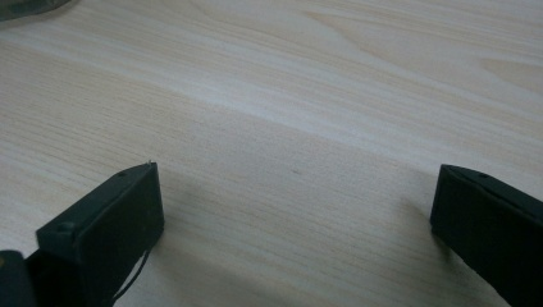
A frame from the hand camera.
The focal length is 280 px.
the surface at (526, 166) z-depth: 10.7 cm.
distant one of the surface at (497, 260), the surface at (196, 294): The surface at (196, 294).
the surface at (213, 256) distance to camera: 9.2 cm.
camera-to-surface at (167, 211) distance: 9.9 cm.
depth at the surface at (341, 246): 9.4 cm.
